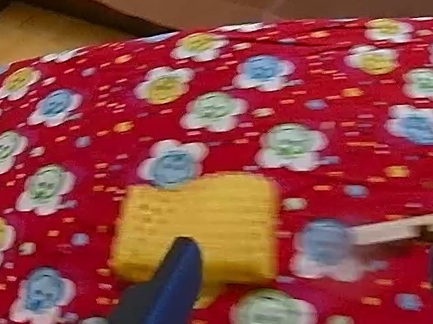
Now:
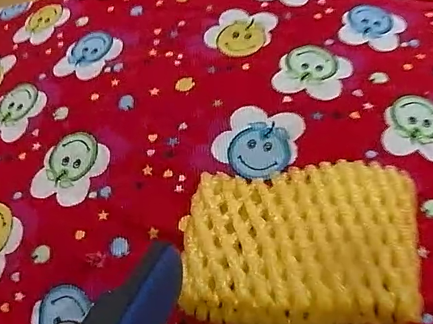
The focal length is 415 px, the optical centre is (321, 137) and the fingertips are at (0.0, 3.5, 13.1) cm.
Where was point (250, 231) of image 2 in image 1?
[161, 221]
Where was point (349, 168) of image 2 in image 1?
[231, 178]
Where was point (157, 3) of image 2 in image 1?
[103, 64]
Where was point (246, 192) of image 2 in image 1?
[160, 197]
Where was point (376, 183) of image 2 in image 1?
[248, 187]
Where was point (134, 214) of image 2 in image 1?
[89, 217]
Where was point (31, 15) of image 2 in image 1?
[8, 76]
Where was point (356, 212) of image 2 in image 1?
[230, 205]
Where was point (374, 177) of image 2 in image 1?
[248, 183]
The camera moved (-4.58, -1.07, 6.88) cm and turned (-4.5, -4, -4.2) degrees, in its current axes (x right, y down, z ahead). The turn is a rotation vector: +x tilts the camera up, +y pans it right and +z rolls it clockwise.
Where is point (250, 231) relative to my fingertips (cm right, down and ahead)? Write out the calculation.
Same point in image 1: (161, 221)
Lens distortion: too large to triangulate
Depth ≈ 13.6 cm
Right of the camera = (x − centre x) × depth ÷ focal length = (250 − 321) × 13.6 ÷ 415 = -2.3 cm
Down from the camera = (y − centre y) × depth ÷ focal length = (231 − 137) × 13.6 ÷ 415 = 3.1 cm
From the fingertips = (right, down, depth) − fingertips = (-2.3, 3.1, 13.6) − (0.0, 3.5, 13.1) = (-2.3, -0.4, 0.5) cm
Between the fingers? maybe
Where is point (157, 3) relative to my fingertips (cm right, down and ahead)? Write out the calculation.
Same point in image 1: (103, 64)
Lens distortion: too large to triangulate
Depth ≈ 22.9 cm
Right of the camera ≈ -10.0 cm
Down from the camera ≈ -8.2 cm
From the fingertips = (right, down, depth) − fingertips = (-10.0, -8.2, 22.9) − (0.0, 3.5, 13.1) = (-10.0, -11.7, 9.8) cm
Between the fingers? no
